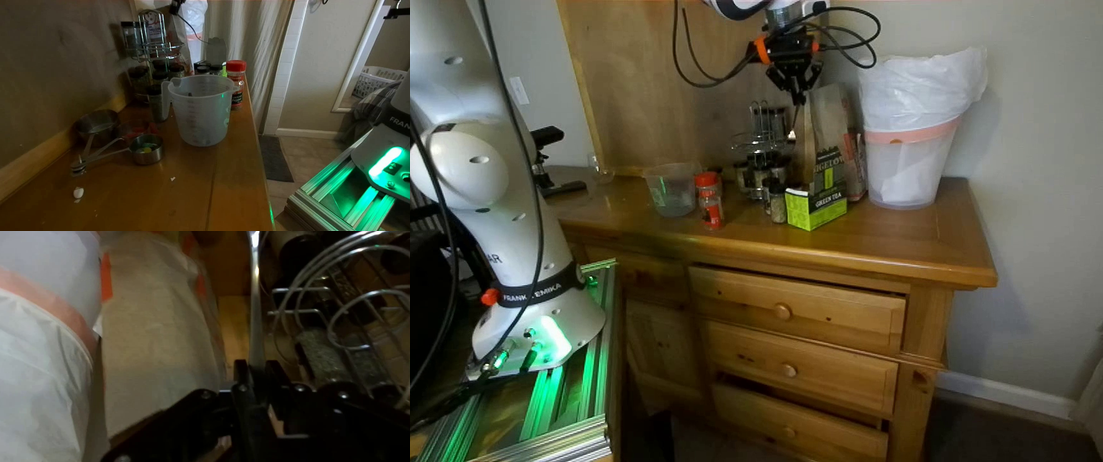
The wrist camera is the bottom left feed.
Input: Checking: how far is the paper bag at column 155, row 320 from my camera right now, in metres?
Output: 0.192m
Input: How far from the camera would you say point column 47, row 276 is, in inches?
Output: 9.6in
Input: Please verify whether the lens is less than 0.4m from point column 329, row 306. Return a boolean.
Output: true
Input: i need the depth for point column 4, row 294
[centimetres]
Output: 20.8cm
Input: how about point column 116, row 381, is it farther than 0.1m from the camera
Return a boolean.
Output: true
